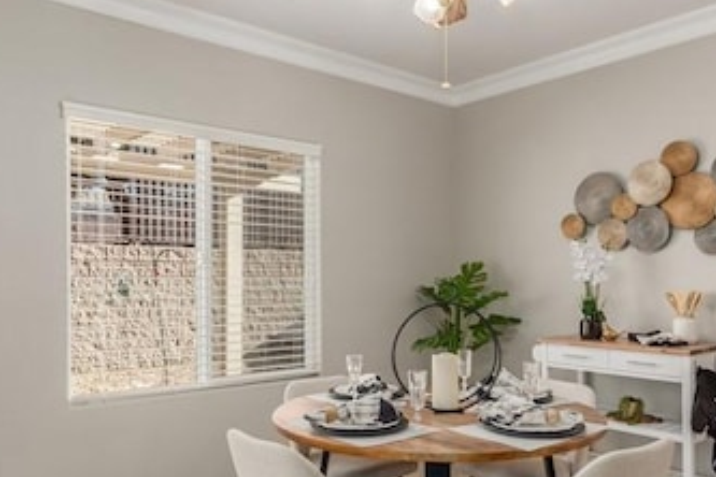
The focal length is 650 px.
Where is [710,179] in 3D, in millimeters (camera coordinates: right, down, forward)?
(1905, -311, 3472)

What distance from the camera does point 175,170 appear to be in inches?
141

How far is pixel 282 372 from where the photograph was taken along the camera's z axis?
3.95 meters

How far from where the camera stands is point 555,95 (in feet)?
14.1

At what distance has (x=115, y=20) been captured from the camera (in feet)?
11.1

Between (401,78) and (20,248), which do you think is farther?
(401,78)

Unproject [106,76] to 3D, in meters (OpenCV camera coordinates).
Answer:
(-1.25, -0.80, 3.35)

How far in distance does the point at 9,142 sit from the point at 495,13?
2.51 m

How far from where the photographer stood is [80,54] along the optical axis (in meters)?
3.29

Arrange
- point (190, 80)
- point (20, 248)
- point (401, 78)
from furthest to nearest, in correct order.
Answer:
point (401, 78) > point (190, 80) > point (20, 248)

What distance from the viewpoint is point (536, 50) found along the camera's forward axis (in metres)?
4.09

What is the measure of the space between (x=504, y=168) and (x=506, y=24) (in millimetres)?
1153

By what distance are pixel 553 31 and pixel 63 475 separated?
11.5 feet

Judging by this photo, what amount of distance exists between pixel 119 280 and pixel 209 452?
42.2 inches

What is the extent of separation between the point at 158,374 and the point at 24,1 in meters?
1.90

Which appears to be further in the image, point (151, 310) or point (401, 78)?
point (401, 78)

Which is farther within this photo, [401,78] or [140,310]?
[401,78]

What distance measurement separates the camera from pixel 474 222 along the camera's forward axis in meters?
4.78

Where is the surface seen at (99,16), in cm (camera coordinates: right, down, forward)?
(-127, -109, 335)

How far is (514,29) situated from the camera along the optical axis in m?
3.76

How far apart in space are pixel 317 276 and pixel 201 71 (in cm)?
137

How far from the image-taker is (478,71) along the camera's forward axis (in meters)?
4.53

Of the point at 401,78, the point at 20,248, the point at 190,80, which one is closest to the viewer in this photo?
the point at 20,248
